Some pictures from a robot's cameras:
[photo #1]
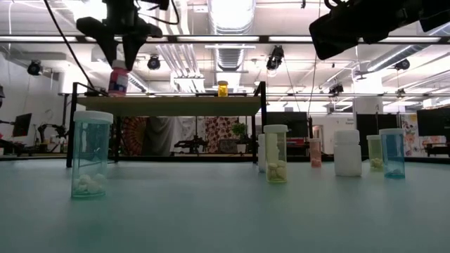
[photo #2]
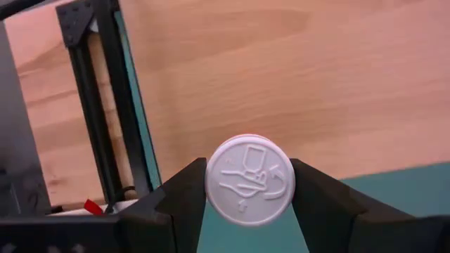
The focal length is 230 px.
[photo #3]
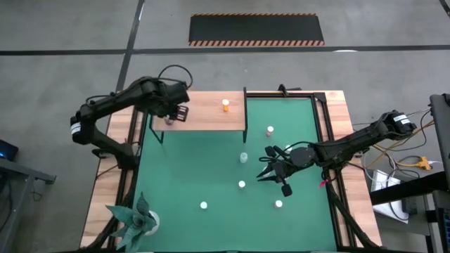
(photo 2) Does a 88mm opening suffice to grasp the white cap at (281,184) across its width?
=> Yes
